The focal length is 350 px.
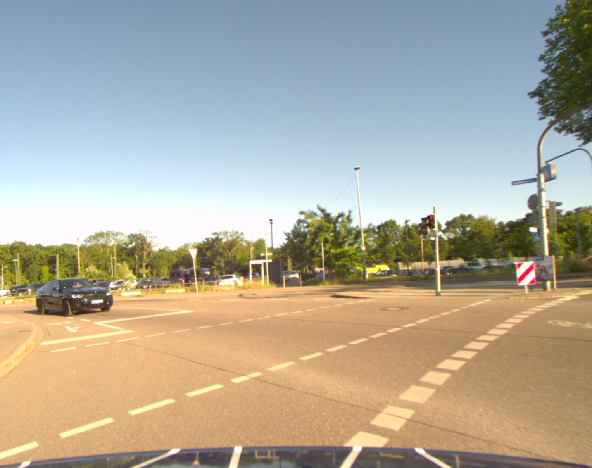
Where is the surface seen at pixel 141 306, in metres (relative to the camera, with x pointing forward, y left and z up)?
(18.26, 8.67, -3.98)

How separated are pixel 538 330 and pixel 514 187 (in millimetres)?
8297

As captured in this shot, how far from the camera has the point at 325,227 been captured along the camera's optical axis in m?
30.8

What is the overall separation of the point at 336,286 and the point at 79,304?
1701 centimetres

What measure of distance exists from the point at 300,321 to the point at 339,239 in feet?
75.9

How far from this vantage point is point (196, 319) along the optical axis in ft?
38.0

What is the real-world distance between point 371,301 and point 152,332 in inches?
349

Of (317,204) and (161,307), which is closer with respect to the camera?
(161,307)

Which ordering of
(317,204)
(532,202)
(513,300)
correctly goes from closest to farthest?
(513,300) → (532,202) → (317,204)

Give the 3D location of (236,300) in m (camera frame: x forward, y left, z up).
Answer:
(18.66, 3.33, -3.60)

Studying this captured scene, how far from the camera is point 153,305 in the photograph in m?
18.1

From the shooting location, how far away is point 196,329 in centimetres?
937

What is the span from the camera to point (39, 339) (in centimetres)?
865

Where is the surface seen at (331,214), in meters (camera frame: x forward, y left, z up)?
(31.77, -2.77, 1.61)

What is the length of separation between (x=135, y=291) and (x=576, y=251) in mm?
37211

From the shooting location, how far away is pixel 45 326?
11445 mm

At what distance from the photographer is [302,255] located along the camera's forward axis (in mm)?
33799

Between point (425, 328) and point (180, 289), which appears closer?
point (425, 328)

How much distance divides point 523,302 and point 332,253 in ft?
63.3

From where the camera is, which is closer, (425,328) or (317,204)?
(425,328)

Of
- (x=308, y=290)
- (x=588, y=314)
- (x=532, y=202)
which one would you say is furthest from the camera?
(x=308, y=290)

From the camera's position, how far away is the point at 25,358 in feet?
21.0

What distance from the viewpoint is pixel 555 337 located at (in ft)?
23.8
